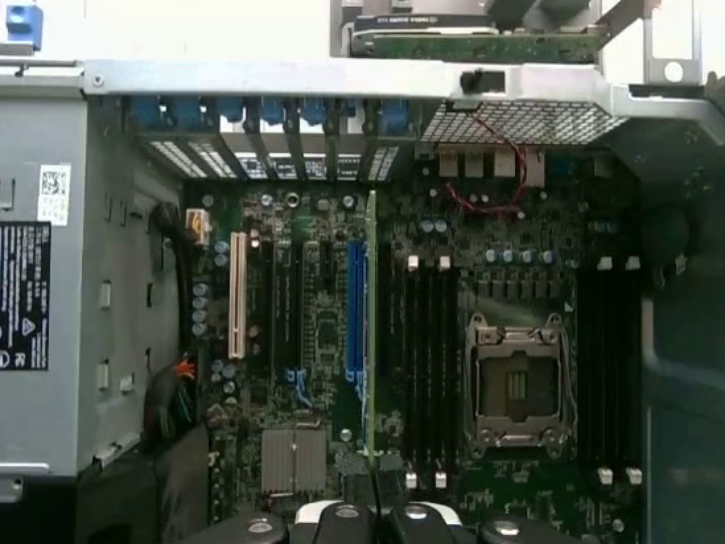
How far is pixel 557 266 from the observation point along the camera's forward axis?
380mm

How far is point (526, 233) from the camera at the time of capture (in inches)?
14.98

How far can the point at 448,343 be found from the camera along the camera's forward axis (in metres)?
0.37

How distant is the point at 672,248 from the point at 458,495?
222mm

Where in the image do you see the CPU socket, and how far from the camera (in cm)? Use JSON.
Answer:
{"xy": [514, 382], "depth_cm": 37.1}

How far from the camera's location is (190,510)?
296 millimetres

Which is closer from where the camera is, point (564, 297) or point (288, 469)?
point (288, 469)

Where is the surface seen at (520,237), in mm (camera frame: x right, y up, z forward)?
(114, 25, 380)

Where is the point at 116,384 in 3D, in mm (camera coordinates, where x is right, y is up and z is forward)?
(-125, -57, 259)

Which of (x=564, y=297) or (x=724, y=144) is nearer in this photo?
(x=724, y=144)

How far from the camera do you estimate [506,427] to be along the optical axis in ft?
1.20

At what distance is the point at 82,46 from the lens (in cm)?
38.6

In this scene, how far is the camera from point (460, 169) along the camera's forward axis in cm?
36.9

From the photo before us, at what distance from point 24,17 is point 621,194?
0.38m

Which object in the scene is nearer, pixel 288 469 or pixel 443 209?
pixel 288 469

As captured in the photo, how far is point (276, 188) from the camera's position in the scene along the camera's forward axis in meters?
0.37

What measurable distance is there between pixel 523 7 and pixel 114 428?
1.264 feet

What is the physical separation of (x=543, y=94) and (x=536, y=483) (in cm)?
27.3
